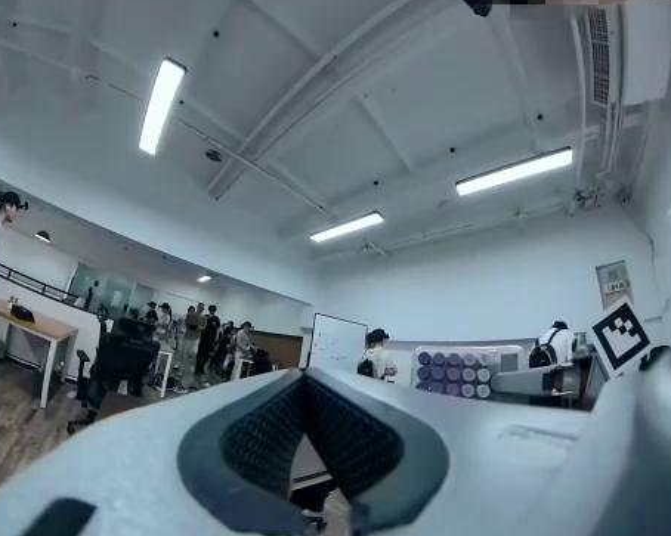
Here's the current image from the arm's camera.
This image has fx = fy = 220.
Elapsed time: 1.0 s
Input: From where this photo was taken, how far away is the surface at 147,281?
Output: 4.1 m
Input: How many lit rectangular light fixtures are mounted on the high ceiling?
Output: Three fixtures.
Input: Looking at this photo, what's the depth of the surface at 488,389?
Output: 0.2 m
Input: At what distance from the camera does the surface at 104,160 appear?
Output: 2.0 m
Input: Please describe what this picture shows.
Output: The picture shows a wide-angle view past dark gripper jaws into a white-walled room with a high ceiling, where several people stand near desks, an office chair and a whiteboard.
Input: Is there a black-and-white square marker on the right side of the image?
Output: Yes, there is.
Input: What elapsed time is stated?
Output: The stated elapsed time is 1.0 s.
